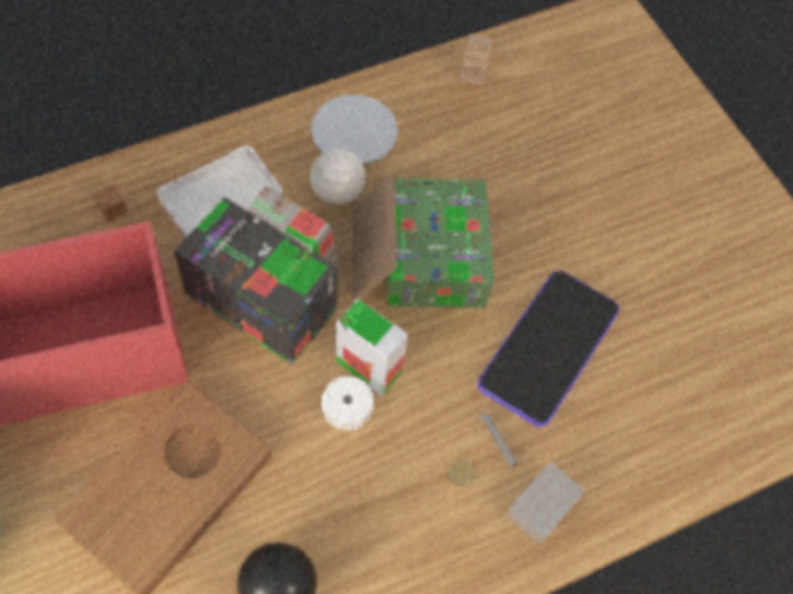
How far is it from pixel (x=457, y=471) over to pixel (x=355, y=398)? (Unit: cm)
approximately 11.4 cm
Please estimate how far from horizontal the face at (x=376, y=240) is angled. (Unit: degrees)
approximately 65 deg
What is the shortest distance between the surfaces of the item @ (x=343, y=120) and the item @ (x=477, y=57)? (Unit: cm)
approximately 9.3 cm
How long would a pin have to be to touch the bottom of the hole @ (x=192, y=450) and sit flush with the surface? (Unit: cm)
approximately 1.0 cm
